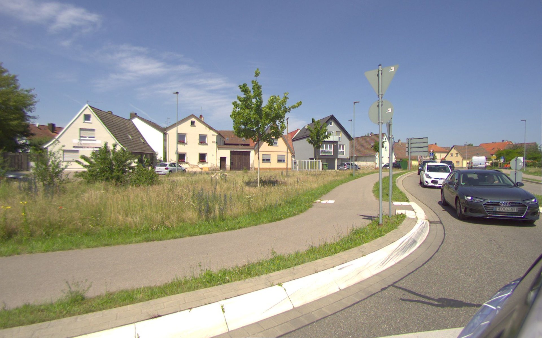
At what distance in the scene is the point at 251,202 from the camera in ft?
30.2

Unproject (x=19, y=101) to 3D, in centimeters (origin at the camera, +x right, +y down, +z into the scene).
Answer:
(-2869, -718, 3250)

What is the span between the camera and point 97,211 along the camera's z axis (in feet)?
22.1

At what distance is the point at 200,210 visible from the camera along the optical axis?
797 cm

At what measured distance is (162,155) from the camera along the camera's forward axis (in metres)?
48.8

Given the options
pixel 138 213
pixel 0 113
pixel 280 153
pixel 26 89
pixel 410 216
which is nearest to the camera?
pixel 138 213

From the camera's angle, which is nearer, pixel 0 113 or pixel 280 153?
pixel 0 113

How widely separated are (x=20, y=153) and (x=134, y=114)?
1636cm

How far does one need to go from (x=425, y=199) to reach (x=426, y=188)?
591cm

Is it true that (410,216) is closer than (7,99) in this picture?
Yes

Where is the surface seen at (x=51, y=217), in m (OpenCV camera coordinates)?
(-4.74, 1.10, 6.16)

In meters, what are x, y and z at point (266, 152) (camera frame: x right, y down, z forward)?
(-0.09, -2.11, 46.48)

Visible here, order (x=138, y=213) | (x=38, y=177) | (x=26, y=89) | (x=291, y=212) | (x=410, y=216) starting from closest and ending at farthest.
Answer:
(x=138, y=213) → (x=410, y=216) → (x=291, y=212) → (x=38, y=177) → (x=26, y=89)

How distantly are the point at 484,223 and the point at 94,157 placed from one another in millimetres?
16428

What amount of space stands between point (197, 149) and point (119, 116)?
559 inches

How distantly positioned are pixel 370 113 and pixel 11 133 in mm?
46155

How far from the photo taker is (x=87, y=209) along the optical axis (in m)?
6.31

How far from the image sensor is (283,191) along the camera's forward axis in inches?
476

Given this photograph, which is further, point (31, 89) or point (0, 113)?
point (31, 89)

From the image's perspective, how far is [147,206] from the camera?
7.69 meters

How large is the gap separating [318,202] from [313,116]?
56.7ft

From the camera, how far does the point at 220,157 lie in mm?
43324

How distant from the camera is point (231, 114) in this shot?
15548mm
